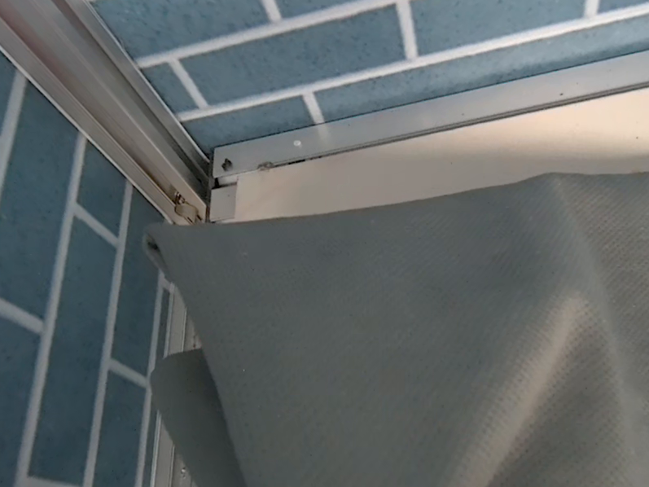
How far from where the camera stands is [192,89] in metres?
0.331

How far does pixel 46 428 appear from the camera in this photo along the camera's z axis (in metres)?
0.245

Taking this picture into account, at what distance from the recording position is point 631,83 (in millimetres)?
288

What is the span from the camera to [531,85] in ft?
1.011

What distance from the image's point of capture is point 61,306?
270 mm

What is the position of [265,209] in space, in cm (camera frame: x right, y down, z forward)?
(-3.2, -1.5, 30.8)

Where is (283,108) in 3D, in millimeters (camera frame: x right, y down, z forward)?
(-24, -73, 341)

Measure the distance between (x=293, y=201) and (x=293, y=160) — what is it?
0.045 metres

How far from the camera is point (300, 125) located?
13.88 inches

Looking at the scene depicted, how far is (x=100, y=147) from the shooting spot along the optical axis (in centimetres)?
32.3

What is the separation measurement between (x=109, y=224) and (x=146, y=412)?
102 mm

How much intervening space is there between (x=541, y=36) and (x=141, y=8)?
20.5cm

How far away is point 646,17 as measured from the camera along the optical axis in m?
0.283

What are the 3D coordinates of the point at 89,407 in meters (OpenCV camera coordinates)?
(-0.116, 0.077, 0.273)

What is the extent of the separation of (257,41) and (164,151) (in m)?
0.082

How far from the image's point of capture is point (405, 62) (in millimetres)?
310

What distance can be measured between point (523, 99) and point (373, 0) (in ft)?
0.318
